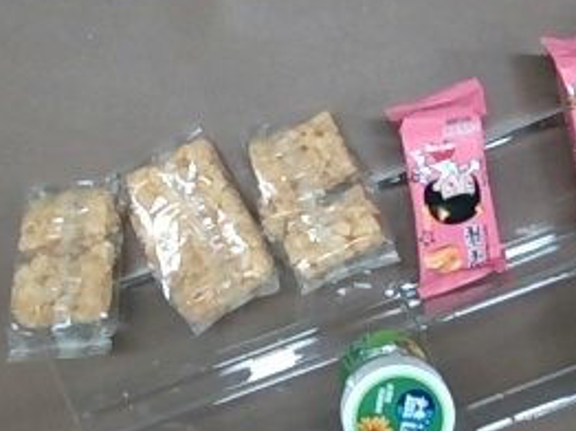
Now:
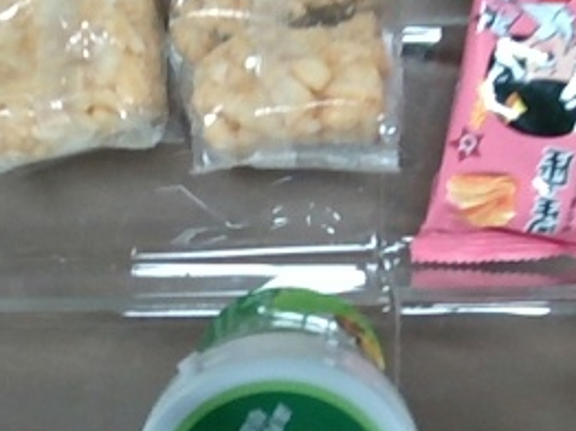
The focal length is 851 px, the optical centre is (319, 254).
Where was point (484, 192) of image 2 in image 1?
[443, 256]
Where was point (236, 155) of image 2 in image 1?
[319, 278]
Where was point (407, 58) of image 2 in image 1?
[383, 190]
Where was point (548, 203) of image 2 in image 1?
[475, 251]
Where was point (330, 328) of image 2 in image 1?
[394, 349]
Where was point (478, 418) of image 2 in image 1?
[487, 363]
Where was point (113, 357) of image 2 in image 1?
[283, 397]
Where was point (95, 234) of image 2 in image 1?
[253, 336]
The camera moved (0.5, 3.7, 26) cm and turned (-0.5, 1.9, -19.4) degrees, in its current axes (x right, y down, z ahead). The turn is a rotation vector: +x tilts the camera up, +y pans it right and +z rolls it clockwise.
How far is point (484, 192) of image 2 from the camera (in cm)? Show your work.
Match in image 1: (443, 256)
Lens distortion: small
With the camera's turn undone = (443, 256) rotated by (0.5, -1.9, 19.4) degrees = (408, 285)
Parallax in y = 285 - 192 = 93 px
Pixels from centre = 285 - 254 = 31 px
Depth = (focal length * move down - pixels from centre * move ahead) / parallax = (851 * 3.7 - 31 * 26) / 93 = (3148.7 - 806) / 93 = 2342.7 / 93 = 25.2 cm
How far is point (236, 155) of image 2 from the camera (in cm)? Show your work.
Match in image 1: (319, 278)
Lens distortion: small
With the camera's turn undone = (319, 278) rotated by (0.5, -1.9, 19.4) degrees = (285, 265)
Parallax in y = 265 - 155 = 110 px
Pixels from centre = 265 - 254 = 11 px
Depth = (focal length * move down - pixels from centre * move ahead) / parallax = (851 * 3.7 - 11 * 26) / 110 = (3148.7 - 286) / 110 = 2862.7 / 110 = 26.0 cm
